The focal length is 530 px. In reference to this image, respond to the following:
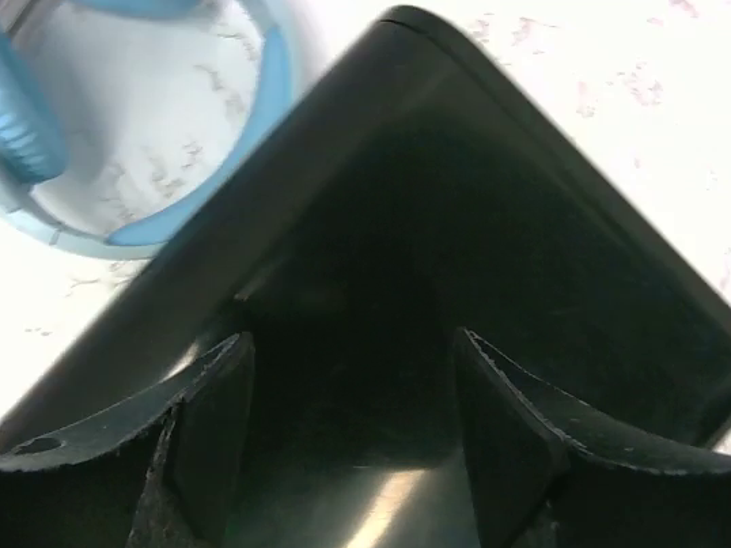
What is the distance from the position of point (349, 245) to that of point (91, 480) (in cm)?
11.3

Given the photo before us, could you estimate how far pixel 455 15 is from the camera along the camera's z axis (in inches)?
13.78

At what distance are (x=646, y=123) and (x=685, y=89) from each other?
0.128 ft

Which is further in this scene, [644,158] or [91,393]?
[644,158]

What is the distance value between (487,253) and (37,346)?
28.3 cm

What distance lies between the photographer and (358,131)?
0.539 ft

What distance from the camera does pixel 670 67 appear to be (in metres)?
0.373

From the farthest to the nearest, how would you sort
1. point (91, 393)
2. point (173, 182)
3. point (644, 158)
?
point (644, 158) > point (173, 182) > point (91, 393)

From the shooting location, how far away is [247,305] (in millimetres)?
162

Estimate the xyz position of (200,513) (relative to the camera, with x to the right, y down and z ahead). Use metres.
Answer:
(-0.033, 0.047, 0.103)

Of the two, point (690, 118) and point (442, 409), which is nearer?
point (442, 409)

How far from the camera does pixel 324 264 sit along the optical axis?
0.541 feet

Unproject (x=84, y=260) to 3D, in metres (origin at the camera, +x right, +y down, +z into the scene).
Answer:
(-0.171, -0.008, 0.320)

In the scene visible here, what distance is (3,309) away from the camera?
313mm

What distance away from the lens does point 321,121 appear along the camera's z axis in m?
0.166

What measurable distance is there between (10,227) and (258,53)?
0.184 metres

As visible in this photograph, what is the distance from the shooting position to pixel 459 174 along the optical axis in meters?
0.168

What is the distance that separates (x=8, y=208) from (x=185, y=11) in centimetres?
14.5

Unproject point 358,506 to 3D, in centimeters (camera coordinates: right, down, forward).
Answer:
(-0.2, 7.5, 16.9)

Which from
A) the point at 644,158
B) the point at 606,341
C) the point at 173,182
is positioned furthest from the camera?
the point at 644,158

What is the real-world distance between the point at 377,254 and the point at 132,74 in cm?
24.1

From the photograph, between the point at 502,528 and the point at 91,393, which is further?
the point at 91,393

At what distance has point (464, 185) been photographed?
16.9 cm
